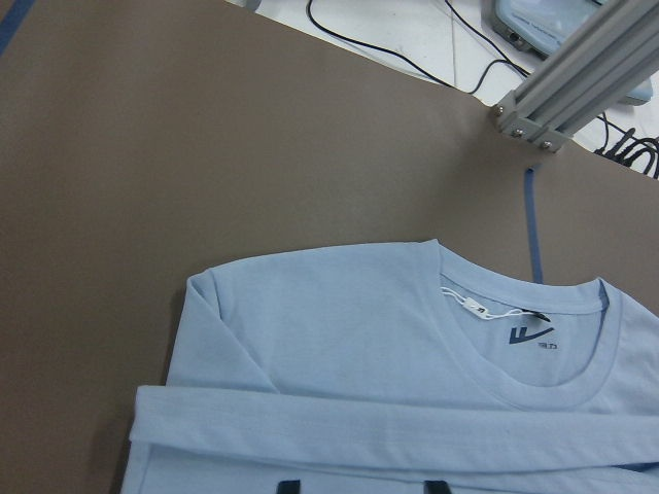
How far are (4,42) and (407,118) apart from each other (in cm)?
28.1

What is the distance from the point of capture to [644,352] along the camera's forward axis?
0.386m

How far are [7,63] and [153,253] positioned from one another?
0.475 ft

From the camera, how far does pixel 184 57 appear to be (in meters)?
0.332

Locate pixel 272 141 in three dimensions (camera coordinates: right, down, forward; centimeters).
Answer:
(-4.0, -7.5, 33.1)

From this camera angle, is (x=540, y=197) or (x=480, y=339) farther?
(x=540, y=197)

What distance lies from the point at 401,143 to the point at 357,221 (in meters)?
0.089

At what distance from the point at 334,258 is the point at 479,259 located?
12.0cm

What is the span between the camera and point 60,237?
250 mm

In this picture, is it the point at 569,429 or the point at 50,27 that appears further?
the point at 569,429

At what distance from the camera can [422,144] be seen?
15.31 inches

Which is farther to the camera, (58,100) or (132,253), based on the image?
(58,100)

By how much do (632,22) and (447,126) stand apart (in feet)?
0.476

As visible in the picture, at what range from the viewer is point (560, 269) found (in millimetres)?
390

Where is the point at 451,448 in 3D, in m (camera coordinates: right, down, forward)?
(0.072, 0.118, 0.285)

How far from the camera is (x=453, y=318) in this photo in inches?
12.84

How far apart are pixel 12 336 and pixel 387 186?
0.248 m

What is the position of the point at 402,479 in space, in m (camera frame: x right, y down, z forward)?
(0.040, 0.128, 0.266)

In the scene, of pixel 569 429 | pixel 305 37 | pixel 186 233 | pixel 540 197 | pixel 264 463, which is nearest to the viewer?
pixel 264 463

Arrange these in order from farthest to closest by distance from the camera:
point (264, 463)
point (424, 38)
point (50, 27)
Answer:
point (424, 38)
point (50, 27)
point (264, 463)

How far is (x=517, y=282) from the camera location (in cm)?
36.5

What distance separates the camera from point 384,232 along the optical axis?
336 millimetres

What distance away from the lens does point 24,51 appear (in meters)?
0.286
